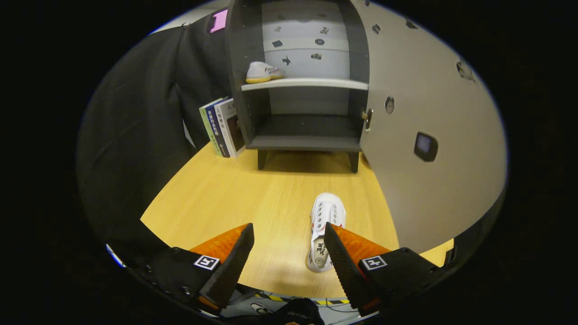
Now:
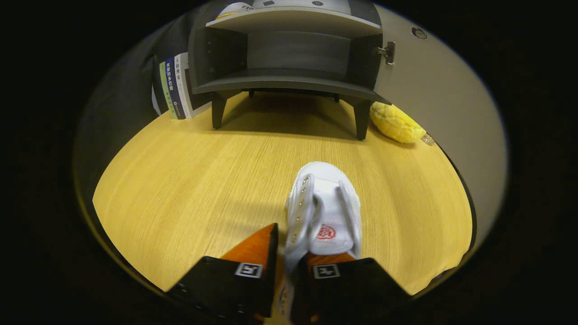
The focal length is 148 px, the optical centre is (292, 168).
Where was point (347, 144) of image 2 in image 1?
[344, 177]
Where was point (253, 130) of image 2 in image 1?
[286, 171]
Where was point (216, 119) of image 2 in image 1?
[261, 164]
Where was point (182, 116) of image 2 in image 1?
[227, 155]
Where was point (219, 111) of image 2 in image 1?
[263, 159]
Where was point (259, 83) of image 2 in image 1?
[291, 147]
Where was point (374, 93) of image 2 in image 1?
[359, 147]
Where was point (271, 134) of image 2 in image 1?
[298, 174]
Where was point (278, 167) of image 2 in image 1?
[305, 195]
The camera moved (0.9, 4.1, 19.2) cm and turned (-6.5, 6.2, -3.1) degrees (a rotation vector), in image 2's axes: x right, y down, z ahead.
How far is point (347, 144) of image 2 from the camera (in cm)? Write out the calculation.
Same point in image 1: (344, 177)
Lens distortion: small
With the camera's turn undone = (344, 177) rotated by (6.5, -6.2, 3.1) degrees = (326, 162)
Disparity in x = 326 - 347 = -21 px
Pixels from centre = 326 - 292 = 34 px
Depth = (focal length * move right - pixels from centre * move ahead) / disparity = (148 * 0.9 - 34 * 19.2) / (-21) = (133.2 - 652.8) / (-21) = -519.6 / (-21) = 24.7 cm
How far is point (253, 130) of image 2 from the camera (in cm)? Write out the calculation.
Same point in image 1: (286, 171)
Lens distortion: too large to triangulate
Depth by eye: about 27.4 cm
